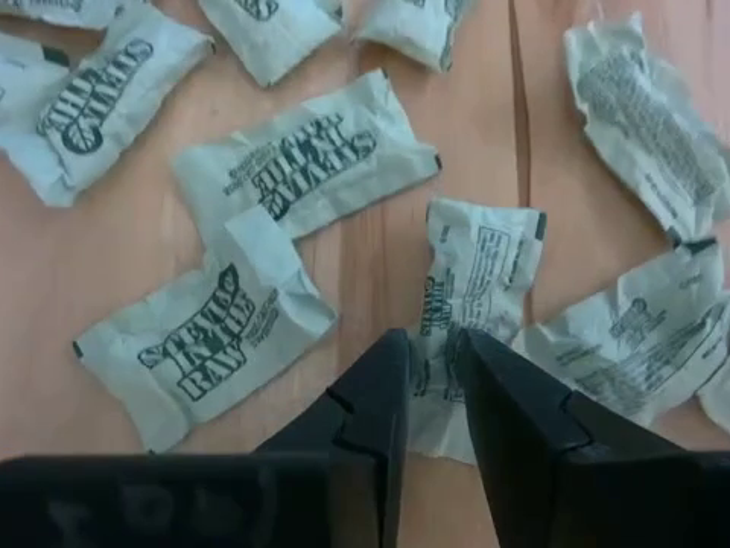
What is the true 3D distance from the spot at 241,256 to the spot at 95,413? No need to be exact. I'd say 0.05 meters.
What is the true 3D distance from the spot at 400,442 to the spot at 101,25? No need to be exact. I'd say 0.12 meters.
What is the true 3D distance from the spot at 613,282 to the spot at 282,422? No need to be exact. I'd say 0.08 meters.
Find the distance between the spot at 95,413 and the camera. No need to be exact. 0.11 meters from the camera.
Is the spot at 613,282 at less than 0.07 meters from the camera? No.
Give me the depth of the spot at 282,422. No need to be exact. About 0.11 meters.
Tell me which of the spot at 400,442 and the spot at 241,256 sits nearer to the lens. The spot at 400,442 is closer to the camera.
